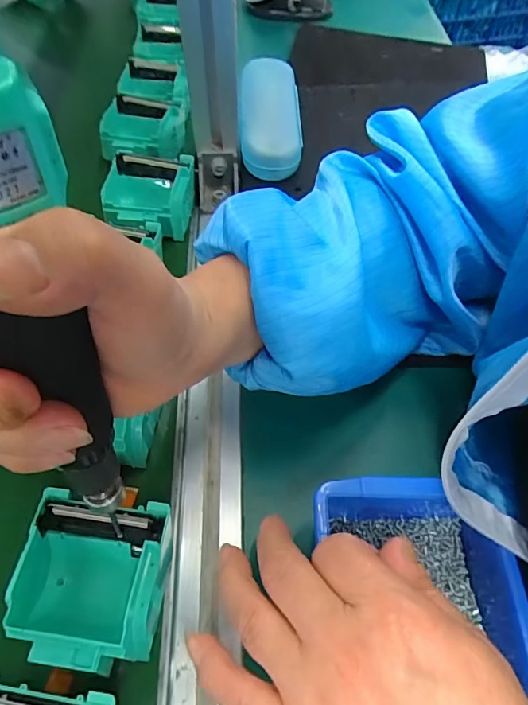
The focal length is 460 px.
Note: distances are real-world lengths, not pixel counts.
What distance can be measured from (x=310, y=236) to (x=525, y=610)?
229 mm

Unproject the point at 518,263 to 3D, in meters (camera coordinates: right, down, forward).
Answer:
(0.128, -0.045, 0.233)

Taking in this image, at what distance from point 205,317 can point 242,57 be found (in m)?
0.631

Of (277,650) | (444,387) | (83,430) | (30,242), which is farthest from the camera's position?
(444,387)

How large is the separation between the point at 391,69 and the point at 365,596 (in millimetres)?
637

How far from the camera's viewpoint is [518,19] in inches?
47.60

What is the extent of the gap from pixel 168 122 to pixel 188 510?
0.381 meters

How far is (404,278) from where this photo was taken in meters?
0.289

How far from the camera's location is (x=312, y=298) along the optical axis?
0.230m

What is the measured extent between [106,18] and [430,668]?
97.6cm

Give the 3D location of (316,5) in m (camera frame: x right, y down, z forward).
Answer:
(0.076, -0.506, 0.675)

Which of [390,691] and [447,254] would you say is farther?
[447,254]

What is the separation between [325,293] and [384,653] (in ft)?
0.508

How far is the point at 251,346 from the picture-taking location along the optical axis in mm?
243

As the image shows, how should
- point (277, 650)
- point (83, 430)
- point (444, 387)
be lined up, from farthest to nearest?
1. point (444, 387)
2. point (277, 650)
3. point (83, 430)

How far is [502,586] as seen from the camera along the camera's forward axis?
9.90 inches

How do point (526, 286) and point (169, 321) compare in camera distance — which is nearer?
point (169, 321)

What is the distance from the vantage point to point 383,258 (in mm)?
278

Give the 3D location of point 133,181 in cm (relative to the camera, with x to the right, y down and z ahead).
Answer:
(-12.1, -15.9, 43.0)

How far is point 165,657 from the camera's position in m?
0.249

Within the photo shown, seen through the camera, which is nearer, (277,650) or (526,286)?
(277,650)

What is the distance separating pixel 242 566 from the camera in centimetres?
22.5

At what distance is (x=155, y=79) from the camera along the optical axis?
523 millimetres
